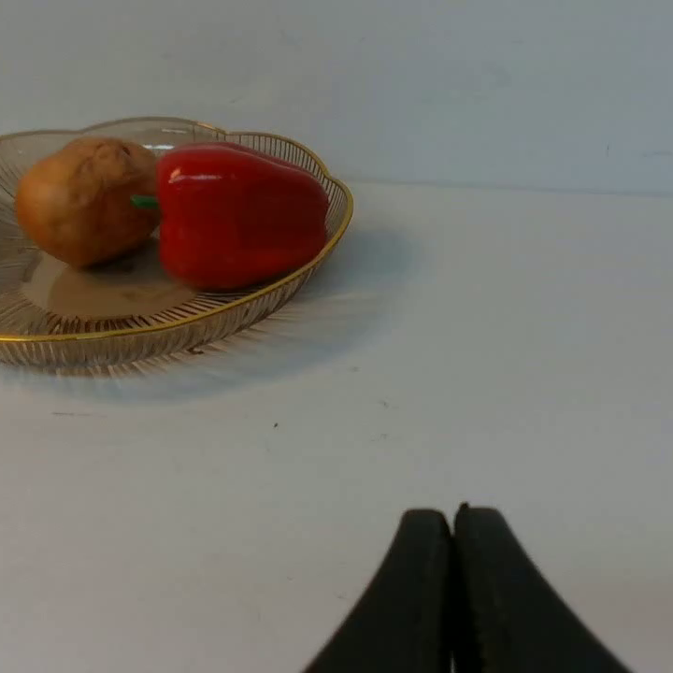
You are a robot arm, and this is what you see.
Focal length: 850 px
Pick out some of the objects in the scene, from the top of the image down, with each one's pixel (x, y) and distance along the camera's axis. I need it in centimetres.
1. brown potato: [75, 204], 41.8 cm
2. red bell pepper: [235, 216], 41.8 cm

